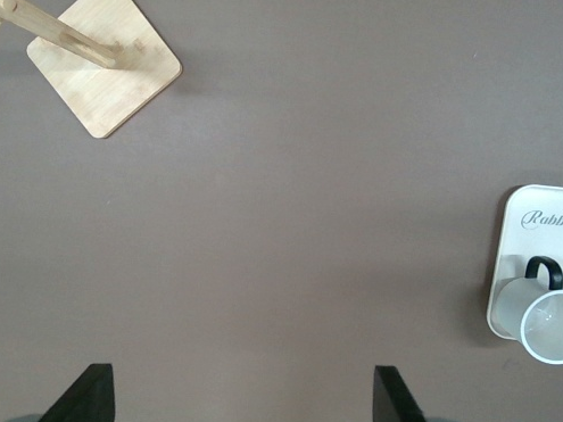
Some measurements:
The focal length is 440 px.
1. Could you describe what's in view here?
A mostly bare grey-brown surface is seen from above, with a wooden stand on a square base at the upper left. At the right edge, a mug lies on a tray with some lettering on it. Two dark gripper fingers poke in at the bottom.
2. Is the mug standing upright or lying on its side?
Lying on its side
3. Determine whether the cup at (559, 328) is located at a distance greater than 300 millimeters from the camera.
Yes.
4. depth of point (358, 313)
641 millimeters or so.
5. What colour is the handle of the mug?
Black
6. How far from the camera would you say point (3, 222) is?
I'd estimate 642 millimeters.
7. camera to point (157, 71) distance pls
603 millimeters.
